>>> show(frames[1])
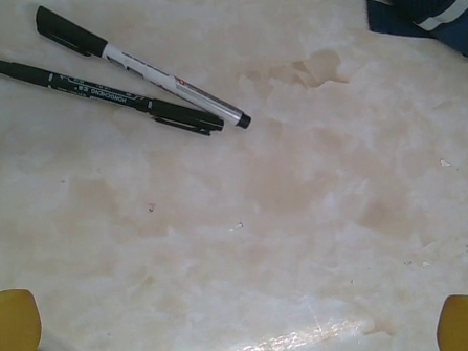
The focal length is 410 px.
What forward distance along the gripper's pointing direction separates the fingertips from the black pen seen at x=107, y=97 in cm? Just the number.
17
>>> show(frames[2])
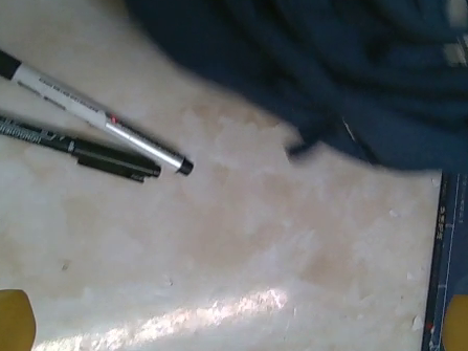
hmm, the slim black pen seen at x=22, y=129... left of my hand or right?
left
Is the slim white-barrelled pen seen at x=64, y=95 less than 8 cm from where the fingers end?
No.
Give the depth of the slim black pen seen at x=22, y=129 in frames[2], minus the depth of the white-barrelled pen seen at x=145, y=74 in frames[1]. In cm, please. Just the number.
-6
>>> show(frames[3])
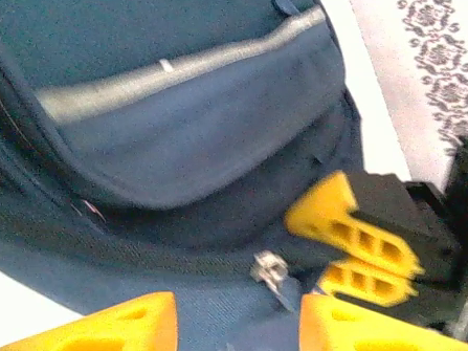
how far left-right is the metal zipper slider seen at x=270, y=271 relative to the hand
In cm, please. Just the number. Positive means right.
1
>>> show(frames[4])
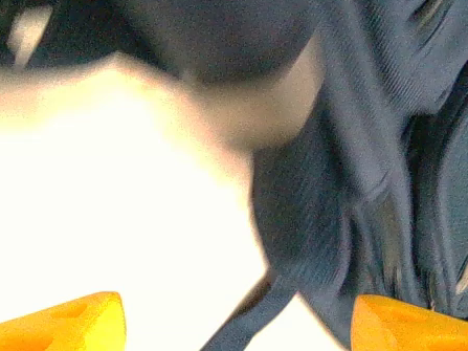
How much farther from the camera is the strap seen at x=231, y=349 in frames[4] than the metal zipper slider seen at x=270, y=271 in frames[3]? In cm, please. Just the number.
6
